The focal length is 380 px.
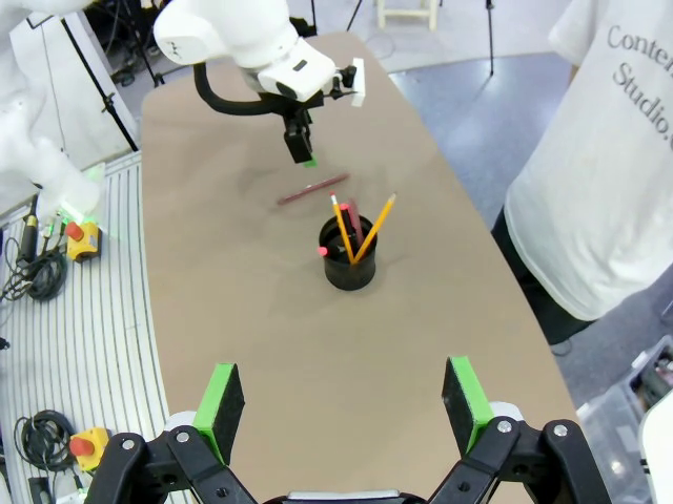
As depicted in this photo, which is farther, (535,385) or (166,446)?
(535,385)

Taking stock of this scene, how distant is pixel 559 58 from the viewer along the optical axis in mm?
2297

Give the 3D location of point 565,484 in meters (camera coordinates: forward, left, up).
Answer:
(0.071, -0.057, -0.056)

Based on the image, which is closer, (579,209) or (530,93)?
(579,209)

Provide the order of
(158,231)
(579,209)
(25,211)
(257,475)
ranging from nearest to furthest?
1. (257,475)
2. (579,209)
3. (158,231)
4. (25,211)

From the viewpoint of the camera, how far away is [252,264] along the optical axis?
0.637 meters

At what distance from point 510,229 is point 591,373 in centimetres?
111.6

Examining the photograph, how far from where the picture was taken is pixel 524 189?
66.0 cm

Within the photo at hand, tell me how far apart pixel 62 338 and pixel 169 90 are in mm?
684

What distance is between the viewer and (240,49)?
399mm

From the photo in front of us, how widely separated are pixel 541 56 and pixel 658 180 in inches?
104.81

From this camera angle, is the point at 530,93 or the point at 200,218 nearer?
the point at 200,218

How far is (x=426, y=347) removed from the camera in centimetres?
55.6

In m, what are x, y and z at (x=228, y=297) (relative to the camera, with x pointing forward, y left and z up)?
(0.613, 0.178, -0.060)

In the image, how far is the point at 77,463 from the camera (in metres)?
0.604

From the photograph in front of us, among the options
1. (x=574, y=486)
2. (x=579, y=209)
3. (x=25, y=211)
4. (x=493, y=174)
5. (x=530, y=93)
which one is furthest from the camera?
(x=530, y=93)

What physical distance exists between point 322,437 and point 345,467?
0.056 meters

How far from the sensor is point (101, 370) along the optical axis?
704mm

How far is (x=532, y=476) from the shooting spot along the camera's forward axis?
0.086m

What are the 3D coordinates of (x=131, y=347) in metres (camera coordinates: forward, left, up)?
(0.723, 0.436, -0.183)

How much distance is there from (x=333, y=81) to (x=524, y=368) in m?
0.504

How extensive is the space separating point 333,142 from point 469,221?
308 millimetres

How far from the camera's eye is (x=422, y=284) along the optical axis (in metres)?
0.600
